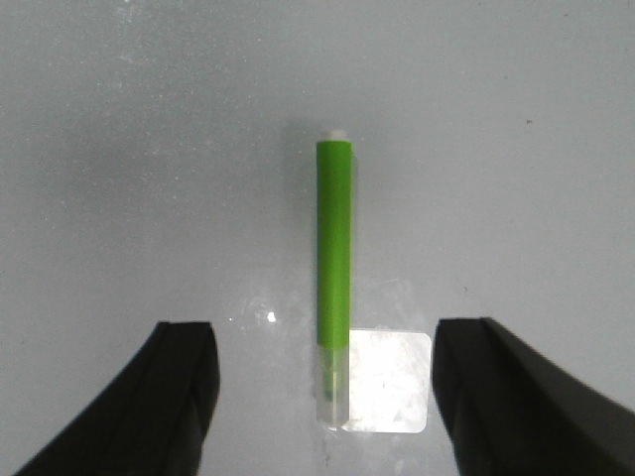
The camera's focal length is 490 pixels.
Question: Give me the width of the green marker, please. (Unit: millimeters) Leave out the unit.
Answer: 14

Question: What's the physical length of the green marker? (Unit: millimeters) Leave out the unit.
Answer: 140

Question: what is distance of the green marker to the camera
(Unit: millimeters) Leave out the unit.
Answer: 210

